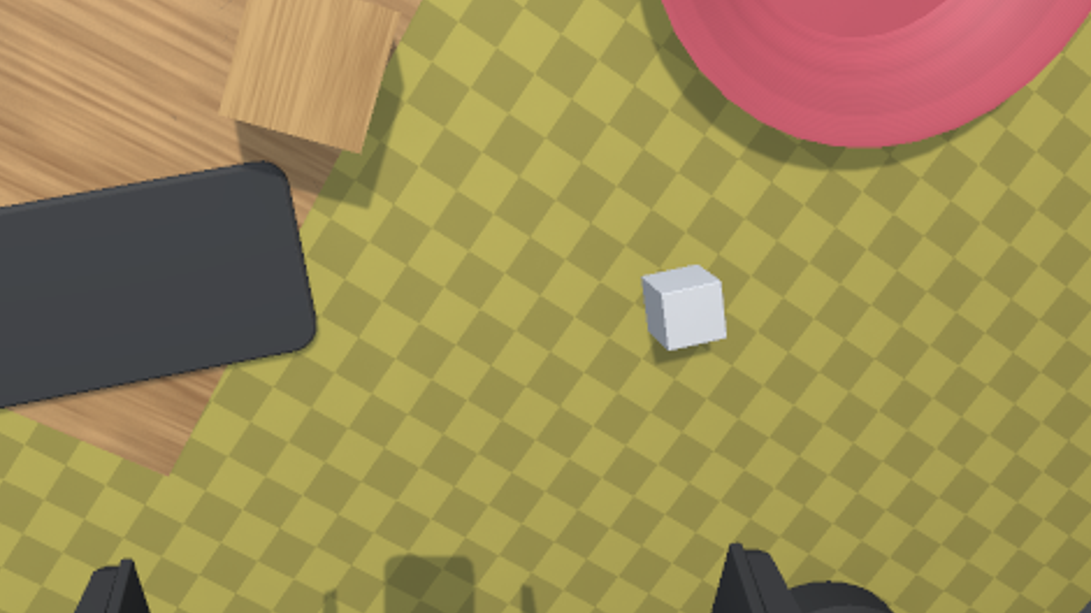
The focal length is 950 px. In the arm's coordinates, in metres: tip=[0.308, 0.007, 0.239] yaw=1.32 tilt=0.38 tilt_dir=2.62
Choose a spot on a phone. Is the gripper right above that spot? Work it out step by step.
Phone: pixel (91, 289)
Where the gripper would land: (347, 175)
Error right in the picture ≈ -0.096 m
Error up in the picture ≈ -0.036 m
Picture right, in the arm's axes = (cos(yaw), sin(yaw)) = (cos(1.32), sin(1.32)) = (0.248, 0.969)
Picture up, in the arm's axes = (-sin(yaw), cos(yaw)) = (-0.969, 0.248)
Move = error right * picture right + error up * picture up = -0.096 * (0.248, 0.969) + (-0.036) * (-0.969, 0.248) = (0.011, -0.102) m
Target = tip + move = (0.308, 0.007) + (0.011, -0.102) = (0.319, -0.095) m
Distance to move = sqrt(0.011^2 + (-0.102)^2) = 0.103 m
Lined up (within 0.02 m)? 0.103 >= 0.02, so no
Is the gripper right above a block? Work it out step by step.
Block: pixel (307, 61)
Where the gripper would land: (347, 175)
Error right in the picture ≈ -0.013 m
Error up in the picture ≈ 0.046 m
Picture right, in the arm's axes = (cos(yaw), sin(yaw)) = (cos(1.32), sin(1.32)) = (0.248, 0.969)
Picture up, in the arm's axes = (-sin(yaw), cos(yaw)) = (-0.969, 0.248)
Move = error right * picture right + error up * picture up = -0.013 * (0.248, 0.969) + 0.046 * (-0.969, 0.248) = (-0.048, -0.001) m
Target = tip + move = (0.308, 0.007) + (-0.048, -0.001) = (0.260, 0.006) m
Distance to move = sqrt((-0.048)^2 + (-0.001)^2) = 0.048 m
Lined up (within 0.02 m)? 0.048 >= 0.02, so no
